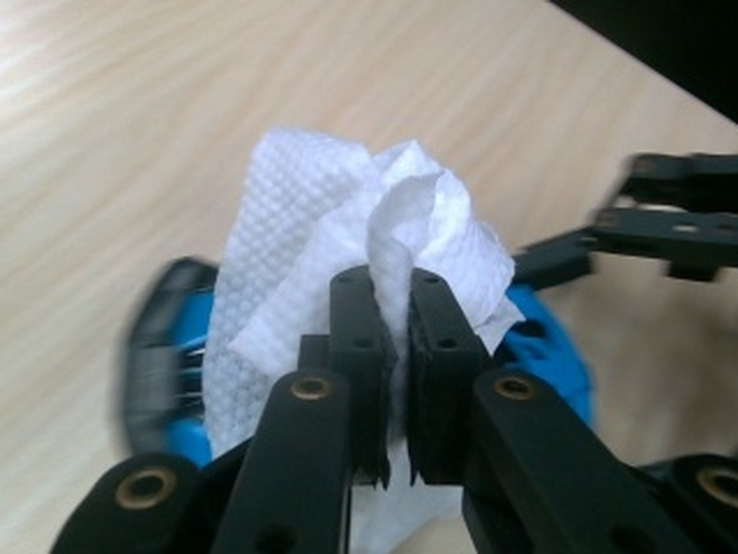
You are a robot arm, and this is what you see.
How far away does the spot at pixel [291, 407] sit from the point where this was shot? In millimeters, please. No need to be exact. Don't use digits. sixty-three millimetres
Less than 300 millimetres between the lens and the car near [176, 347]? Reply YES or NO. YES
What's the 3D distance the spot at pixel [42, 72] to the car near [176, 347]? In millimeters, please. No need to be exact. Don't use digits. one hundred forty-four millimetres
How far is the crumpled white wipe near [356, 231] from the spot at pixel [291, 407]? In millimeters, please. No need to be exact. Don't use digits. forty-six millimetres
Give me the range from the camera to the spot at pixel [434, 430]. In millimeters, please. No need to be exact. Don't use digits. seventy-six millimetres
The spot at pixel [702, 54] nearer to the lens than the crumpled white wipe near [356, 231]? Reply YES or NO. NO
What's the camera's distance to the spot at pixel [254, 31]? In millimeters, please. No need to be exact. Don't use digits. two hundred thirty-seven millimetres
